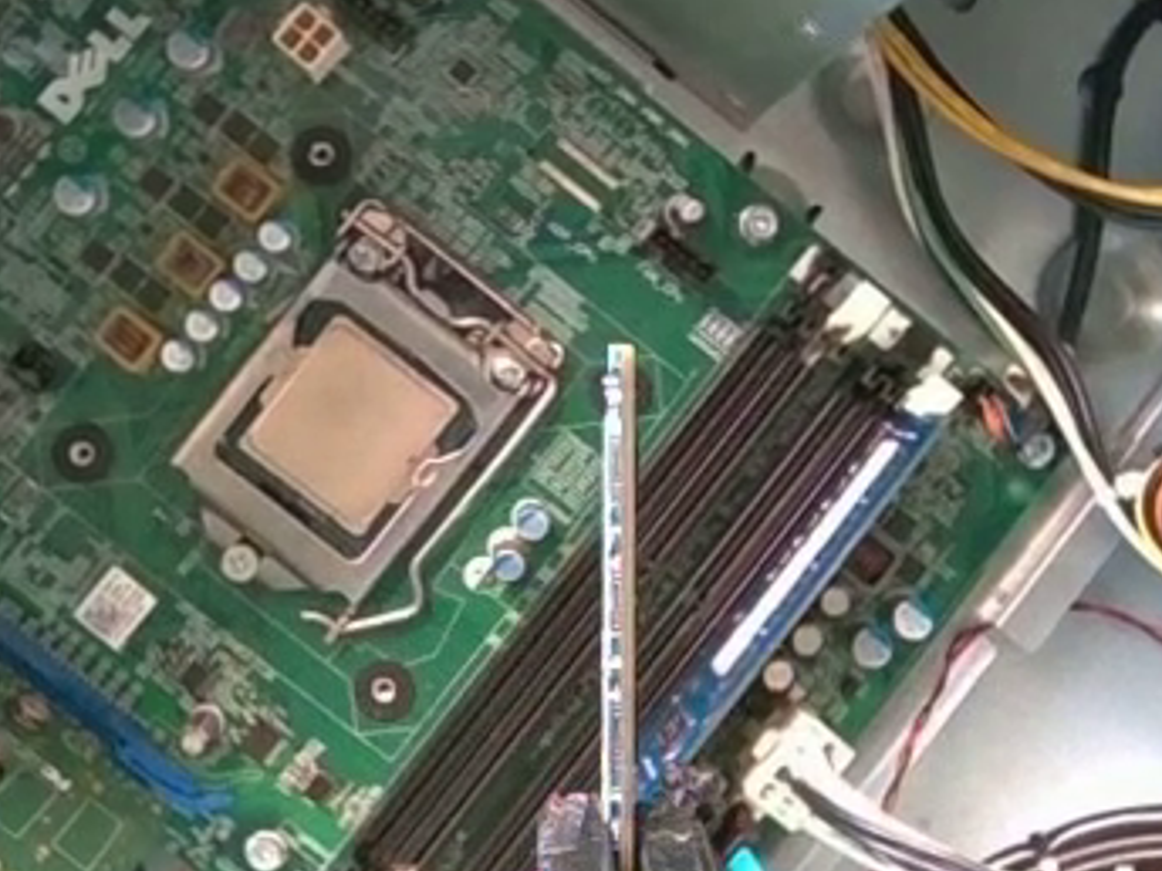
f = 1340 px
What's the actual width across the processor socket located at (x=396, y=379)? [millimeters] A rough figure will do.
67 millimetres
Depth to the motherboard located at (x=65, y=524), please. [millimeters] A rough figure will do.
262 millimetres
